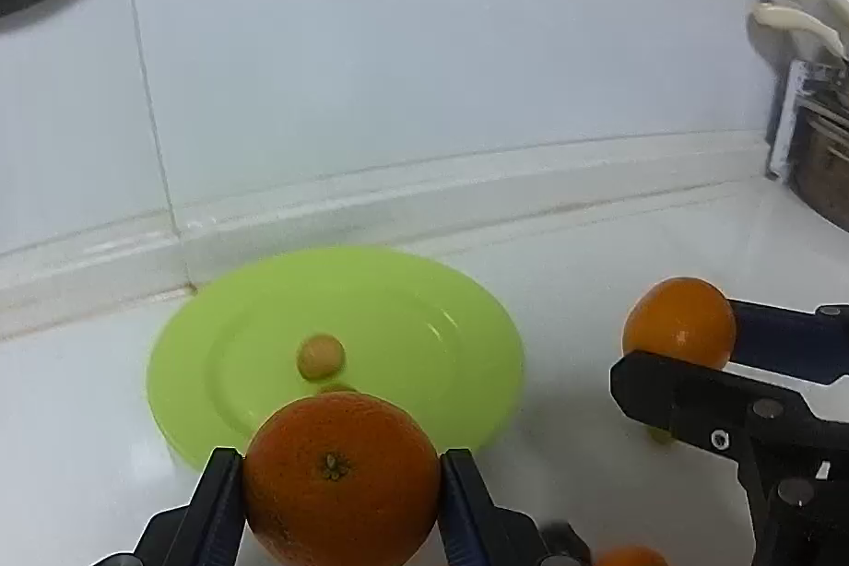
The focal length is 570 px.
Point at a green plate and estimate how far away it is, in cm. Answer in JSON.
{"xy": [430, 344], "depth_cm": 34.7}
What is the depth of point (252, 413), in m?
0.310
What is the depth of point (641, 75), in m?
0.459
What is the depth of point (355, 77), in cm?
38.7
